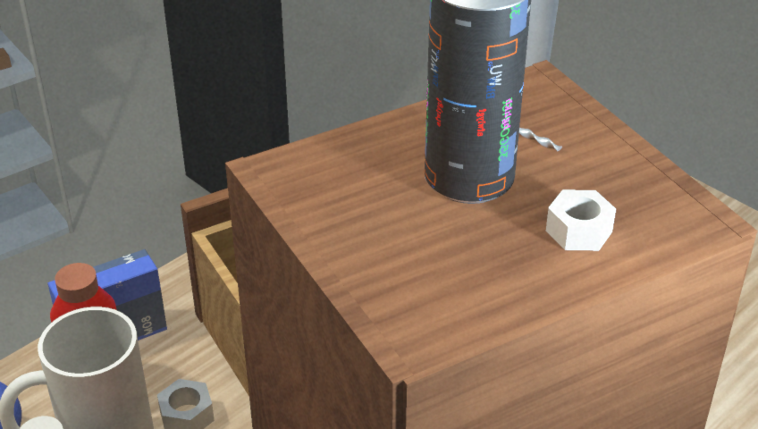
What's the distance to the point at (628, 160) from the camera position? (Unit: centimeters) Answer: 72.1 cm
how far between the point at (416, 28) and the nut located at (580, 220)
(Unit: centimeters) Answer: 259.7 cm
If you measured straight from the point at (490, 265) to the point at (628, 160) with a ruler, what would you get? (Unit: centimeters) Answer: 13.1 cm
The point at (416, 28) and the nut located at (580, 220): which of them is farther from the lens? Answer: the point at (416, 28)
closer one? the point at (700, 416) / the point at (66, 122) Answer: the point at (700, 416)
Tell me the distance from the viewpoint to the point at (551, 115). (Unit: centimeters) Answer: 75.7 cm
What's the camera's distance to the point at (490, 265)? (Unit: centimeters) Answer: 64.8 cm
